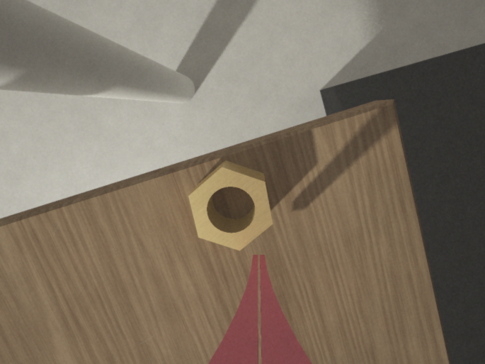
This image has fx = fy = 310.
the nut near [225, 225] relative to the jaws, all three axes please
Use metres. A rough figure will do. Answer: To get to the nut near [225, 225]: 0.02 m left, 0.02 m up and 0.00 m forward.
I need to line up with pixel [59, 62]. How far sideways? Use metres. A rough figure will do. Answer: Around 0.20 m left.
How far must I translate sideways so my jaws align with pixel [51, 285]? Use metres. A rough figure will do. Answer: 0.12 m left, roughly.
